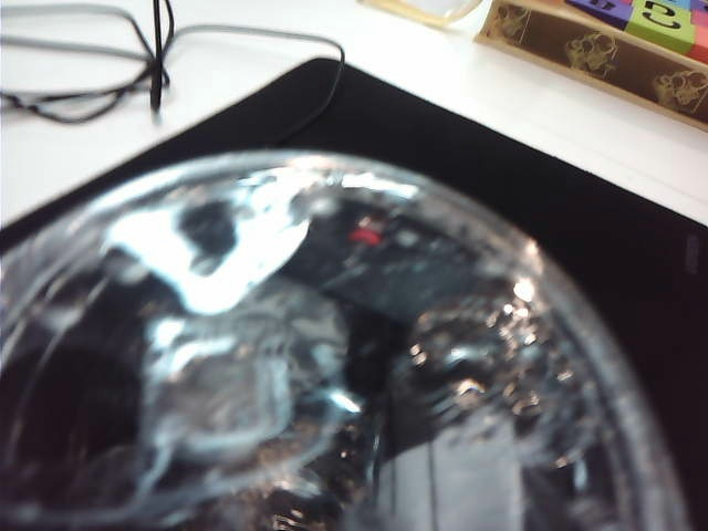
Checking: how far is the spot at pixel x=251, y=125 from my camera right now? 278 millimetres.
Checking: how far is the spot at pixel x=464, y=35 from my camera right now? 438 millimetres.
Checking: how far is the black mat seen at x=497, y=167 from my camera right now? 297 millimetres.
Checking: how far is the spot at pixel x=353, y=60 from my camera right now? 367 millimetres.
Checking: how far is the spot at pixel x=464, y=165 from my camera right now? 292 millimetres.
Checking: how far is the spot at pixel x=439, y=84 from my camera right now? 365 millimetres.
